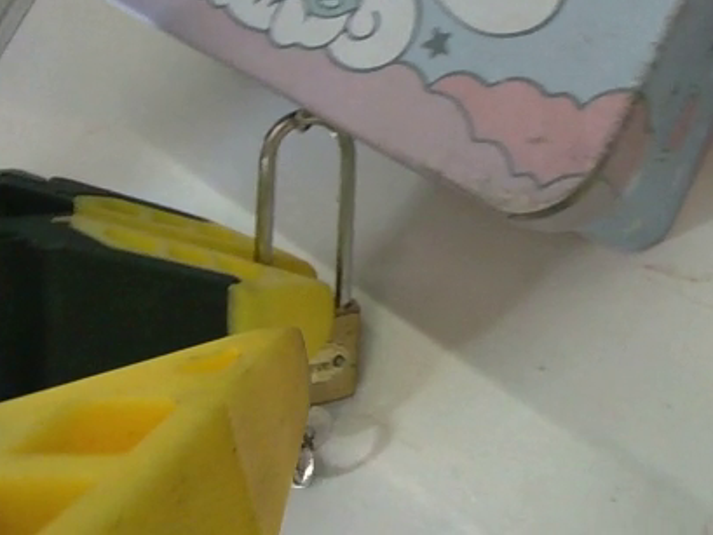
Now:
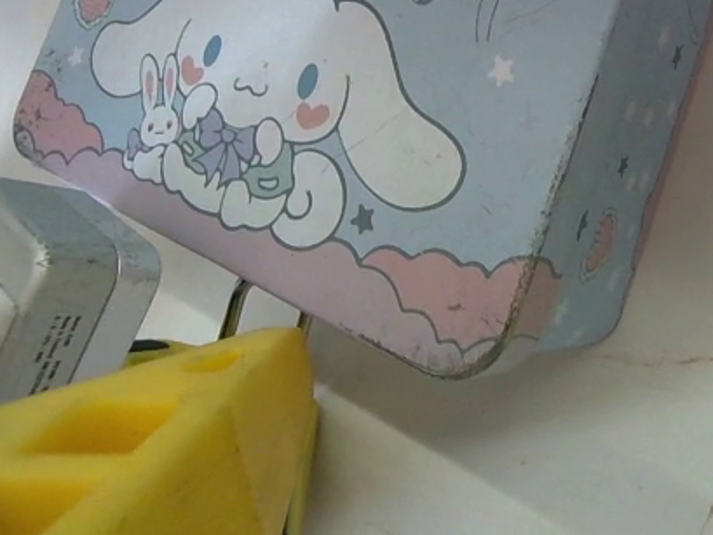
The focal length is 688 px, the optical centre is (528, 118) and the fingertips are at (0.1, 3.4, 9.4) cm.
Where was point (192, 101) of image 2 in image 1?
out of view
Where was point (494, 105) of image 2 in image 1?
out of view
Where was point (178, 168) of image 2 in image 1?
out of view
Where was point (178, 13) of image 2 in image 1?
out of view
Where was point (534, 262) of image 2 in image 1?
[636, 97]
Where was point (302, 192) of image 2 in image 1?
[368, 12]
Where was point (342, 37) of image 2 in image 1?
out of view
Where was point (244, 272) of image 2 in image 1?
[292, 92]
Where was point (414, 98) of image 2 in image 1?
out of view
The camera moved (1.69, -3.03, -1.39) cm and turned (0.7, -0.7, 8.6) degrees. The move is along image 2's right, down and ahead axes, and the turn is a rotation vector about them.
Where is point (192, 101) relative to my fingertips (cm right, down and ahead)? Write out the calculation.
Match in image 1: out of view, so can't triangulate
Depth by eye ≈ 17.0 cm
Right of the camera = (x − centre x) × depth / focal length = (192 − 528) × 17.0 / 688 = -8.3 cm
Down from the camera = (y − centre y) × depth / focal length = (101 − 118) × 17.0 / 688 = -0.4 cm
Offset = (right, down, depth) − fingertips = (-8.3, -0.4, 17.0) − (0.1, 3.4, 9.4) = (-8.4, -3.8, 7.6) cm
If I closed now, would that point be between the fingertips? no
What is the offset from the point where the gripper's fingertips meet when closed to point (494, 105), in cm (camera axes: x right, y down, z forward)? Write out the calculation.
Match in image 1: out of view, so can't triangulate
Depth by eye ≈ 13.3 cm
Right of the camera = (x − centre x) × depth / focal length = (494 − 528) × 13.3 / 688 = -0.7 cm
Down from the camera = (y − centre y) × depth / focal length = (105 − 118) × 13.3 / 688 = -0.3 cm
Offset = (right, down, depth) − fingertips = (-0.7, -0.3, 13.3) − (0.1, 3.4, 9.4) = (-0.8, -3.7, 3.9) cm
If I closed now, would that point be between the fingertips? no
